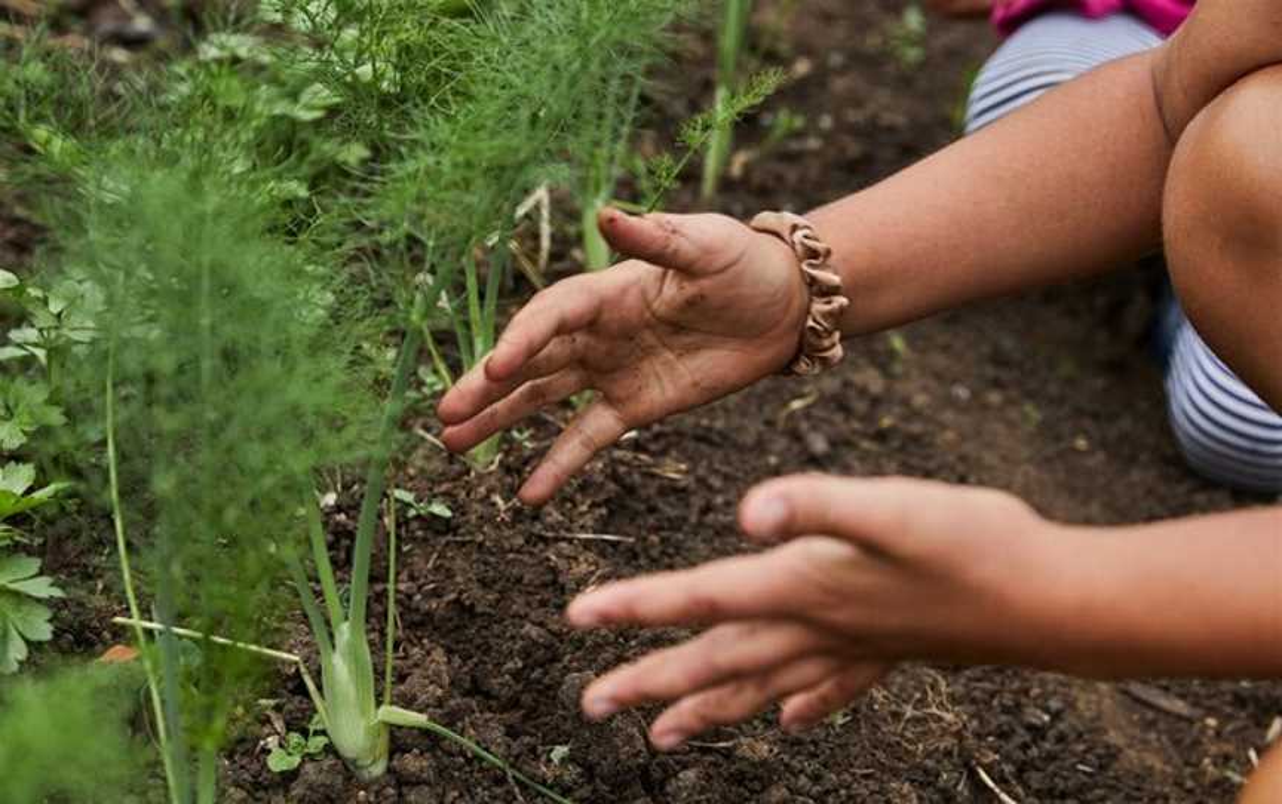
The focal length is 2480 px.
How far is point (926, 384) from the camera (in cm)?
126.0
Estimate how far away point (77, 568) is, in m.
0.939
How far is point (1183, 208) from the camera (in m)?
0.908
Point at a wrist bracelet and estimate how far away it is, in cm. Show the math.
Position in the image: (819, 291)
Edge pixels: (793, 214), (828, 368)
Size in the image = sqrt((828 - 793)^2 + (368 - 214)^2) = 158 px
Physical size: about 6.0 cm
Depth = focal length * physical size / size in the image = 2480 * 6.0 / 158 = 94.2 cm
